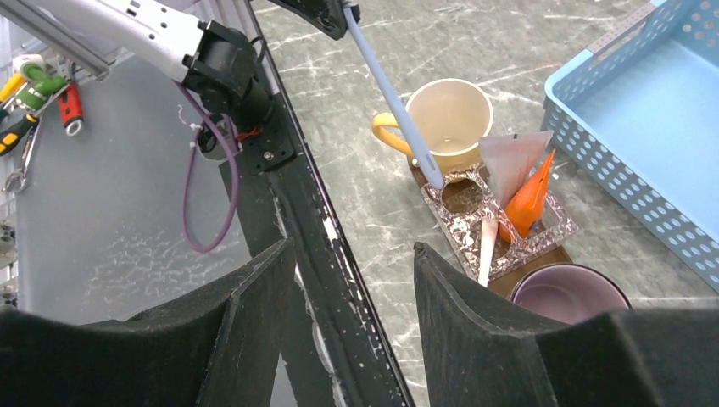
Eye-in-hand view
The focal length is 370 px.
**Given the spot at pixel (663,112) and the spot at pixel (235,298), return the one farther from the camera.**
spot at pixel (663,112)

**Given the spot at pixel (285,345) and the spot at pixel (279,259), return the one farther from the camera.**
spot at pixel (285,345)

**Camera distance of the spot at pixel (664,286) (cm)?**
36.5

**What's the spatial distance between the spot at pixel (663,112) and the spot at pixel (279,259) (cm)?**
48.5

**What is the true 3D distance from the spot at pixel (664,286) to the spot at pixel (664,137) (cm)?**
16.4

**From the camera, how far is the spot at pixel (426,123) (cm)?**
38.9

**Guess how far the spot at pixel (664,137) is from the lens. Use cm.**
40.5

